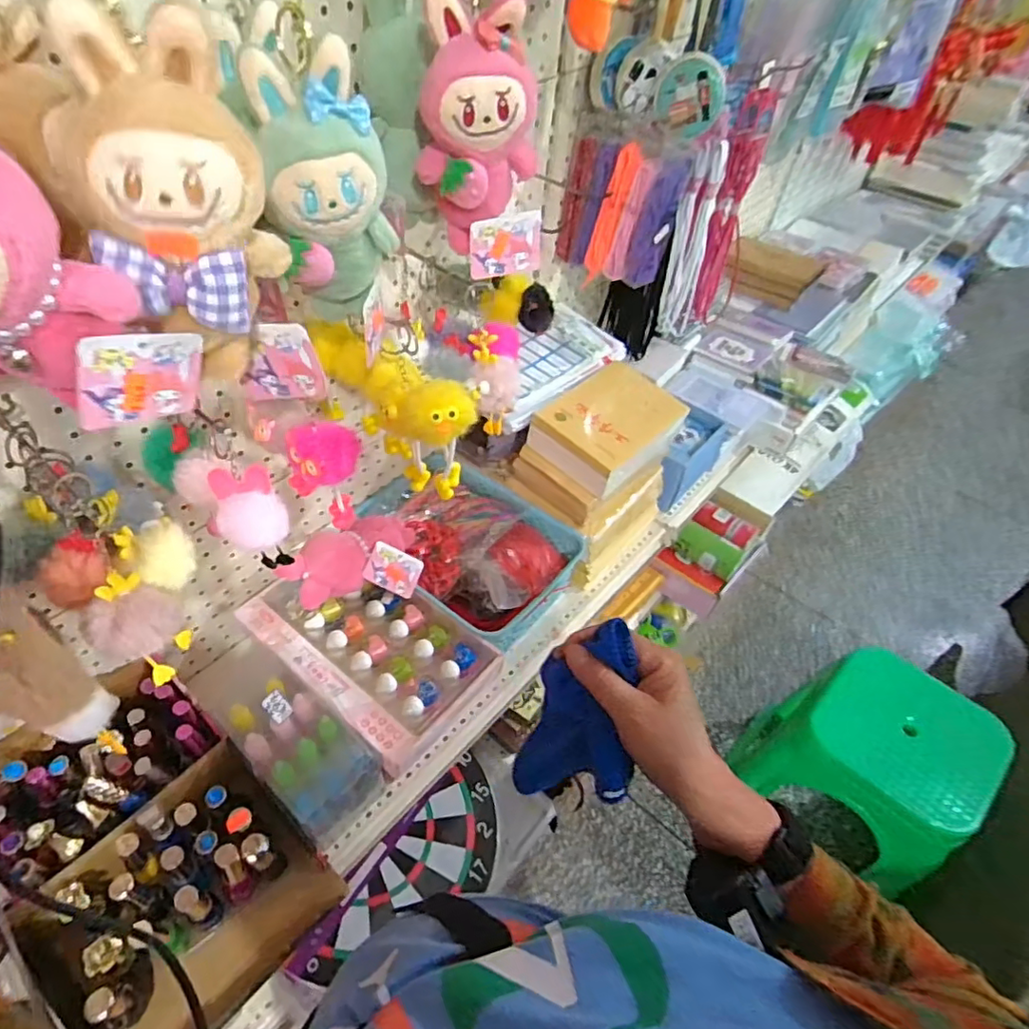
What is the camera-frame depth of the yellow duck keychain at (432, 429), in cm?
53.7
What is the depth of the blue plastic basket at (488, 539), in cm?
78.5
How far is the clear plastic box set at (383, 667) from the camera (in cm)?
69.1
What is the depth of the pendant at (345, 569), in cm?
71.1
